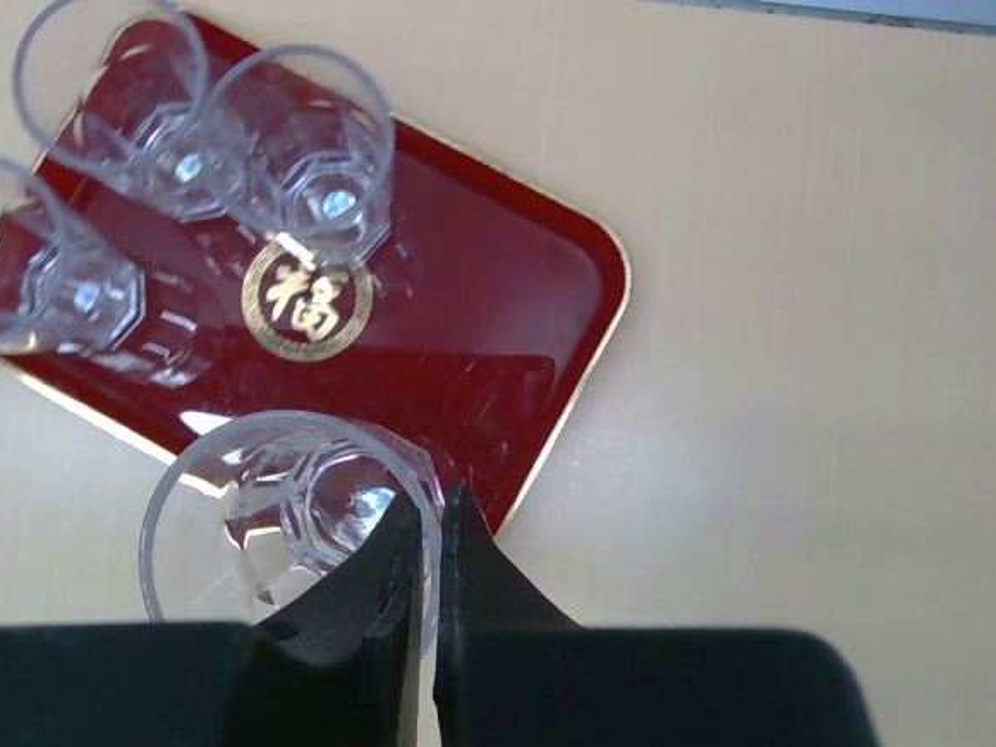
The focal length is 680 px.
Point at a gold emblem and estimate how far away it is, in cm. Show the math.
Position in the image: (308, 309)
Opposite edges: (243, 282), (364, 326)
Apparent size = √((364 - 243)² + (326 - 282)²) = 129 px
Physical size ≈ 5.5 cm
Depth = focal length × physical size / apparent size = 680 × 5.5 / 129 = 29.0 cm
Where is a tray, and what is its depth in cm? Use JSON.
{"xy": [498, 291], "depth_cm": 28.3}
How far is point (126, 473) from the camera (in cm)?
28.4
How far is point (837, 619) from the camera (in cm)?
27.3
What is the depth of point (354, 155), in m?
0.286
